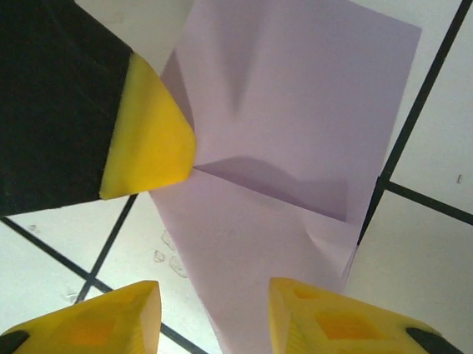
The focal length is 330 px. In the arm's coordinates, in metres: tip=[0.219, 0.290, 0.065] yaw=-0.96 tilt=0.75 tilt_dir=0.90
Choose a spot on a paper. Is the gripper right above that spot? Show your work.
Paper: at (284, 74)
Where the gripper would land: (244, 284)
Error right in the image ≈ 0.024 m
Error up in the image ≈ 0.095 m
Image right, in the arm's axes = (cos(yaw), sin(yaw)) = (cos(-0.96), sin(-0.96)) = (0.574, -0.819)
Image up, in the arm's axes = (-sin(yaw), cos(yaw)) = (0.819, 0.574)
Move = error right × image right + error up × image up = 0.024 × (0.574, -0.819) + 0.095 × (0.819, 0.574) = (0.092, 0.035) m
New position = tip + move = (0.219, 0.290) + (0.092, 0.035) = (0.311, 0.325) m
Distance to move = √(0.092² + 0.035²) = 0.098 m
Lined up (within 0.02 m)? 0.098 ≥ 0.02, so no
